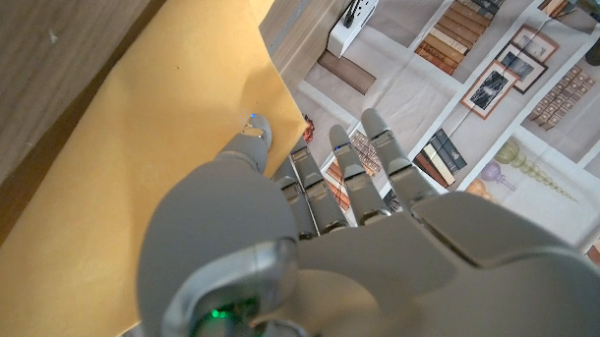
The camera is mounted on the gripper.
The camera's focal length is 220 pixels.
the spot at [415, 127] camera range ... 21.9 inches
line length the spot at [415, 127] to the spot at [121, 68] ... 22.8 inches
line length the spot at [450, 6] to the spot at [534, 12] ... 7.0 inches
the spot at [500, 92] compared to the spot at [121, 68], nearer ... the spot at [121, 68]
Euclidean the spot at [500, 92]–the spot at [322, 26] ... 18.2 inches
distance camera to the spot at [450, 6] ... 22.6 inches
